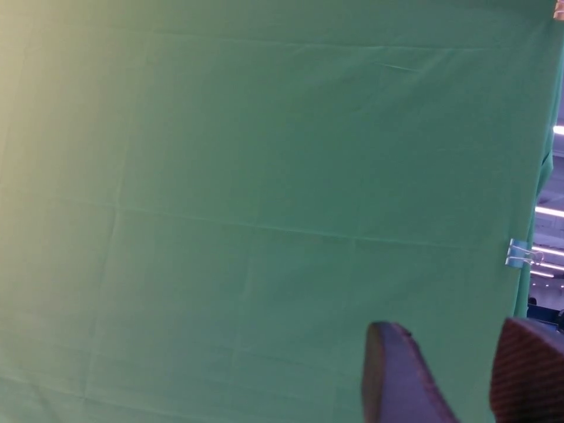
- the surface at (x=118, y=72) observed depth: 0.609 m
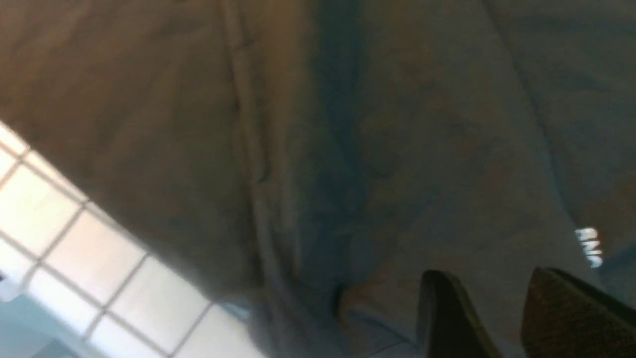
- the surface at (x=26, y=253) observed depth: 0.267 m
